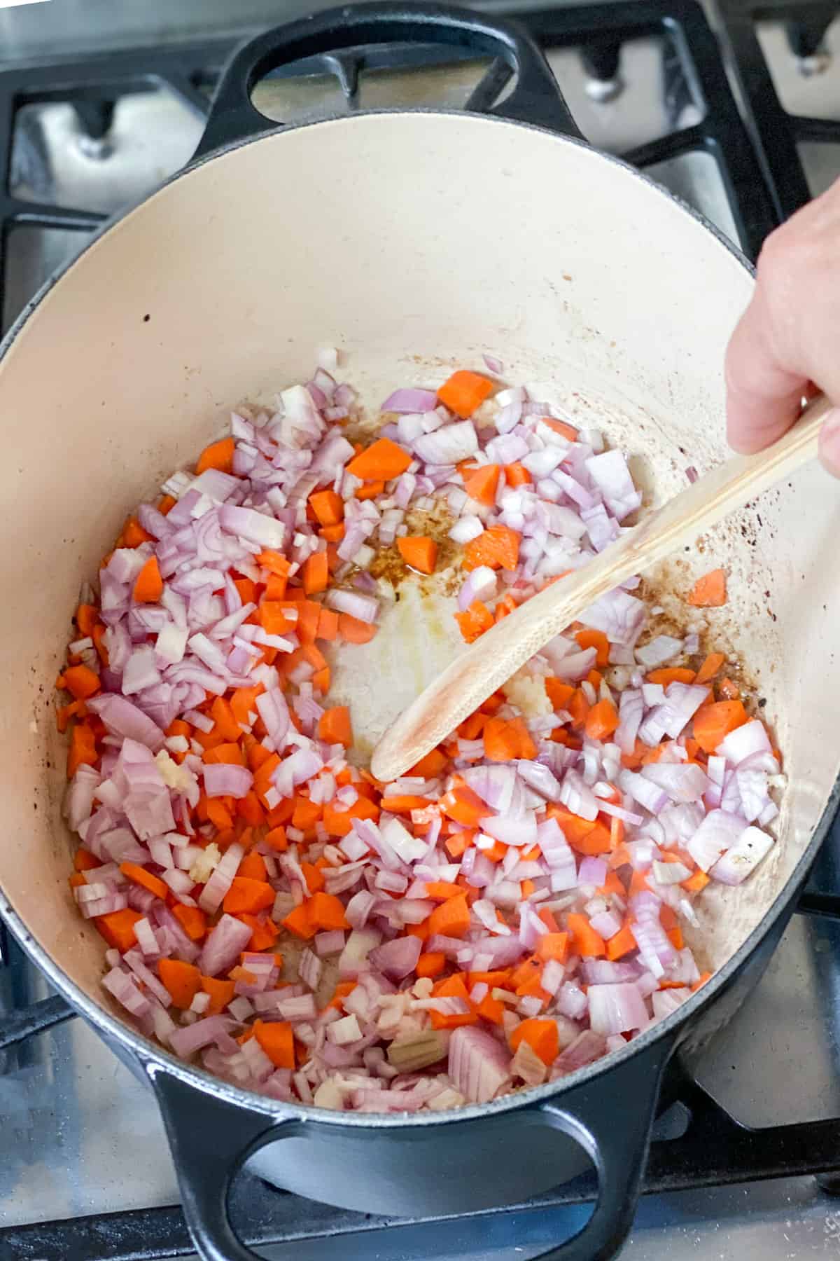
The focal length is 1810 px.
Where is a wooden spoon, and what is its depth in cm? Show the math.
Position in the image: (586, 588)
Endpoints: (370, 762), (827, 406)
Span in the image = sqrt((827 - 370)^2 + (762 - 406)^2) = 579 px
Real span: about 17.0 cm
Depth = focal length * real span / span in the image = 1810 * 17.0 / 579 = 53.1 cm
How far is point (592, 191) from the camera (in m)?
0.572
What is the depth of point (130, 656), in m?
0.601
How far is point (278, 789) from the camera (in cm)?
57.9
